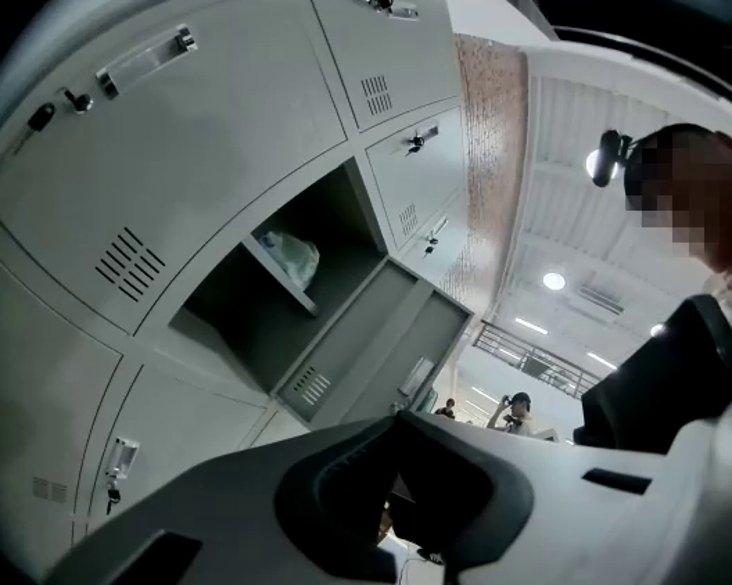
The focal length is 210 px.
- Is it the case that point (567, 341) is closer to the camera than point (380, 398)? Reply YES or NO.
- NO.
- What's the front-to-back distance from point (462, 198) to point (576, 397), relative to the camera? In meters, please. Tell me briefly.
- About 2.44 m.
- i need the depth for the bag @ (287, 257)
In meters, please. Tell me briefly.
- Close to 0.46 m.
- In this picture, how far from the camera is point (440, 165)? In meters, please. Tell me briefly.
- 0.53 m or so.
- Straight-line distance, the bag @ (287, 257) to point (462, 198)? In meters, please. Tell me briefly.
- Approximately 0.64 m.
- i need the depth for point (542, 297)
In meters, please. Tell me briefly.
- Looks like 4.11 m.
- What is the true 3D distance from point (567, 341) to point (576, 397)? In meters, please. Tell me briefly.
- Approximately 1.59 m.
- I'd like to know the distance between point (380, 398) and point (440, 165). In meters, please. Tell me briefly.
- 0.63 m or so.
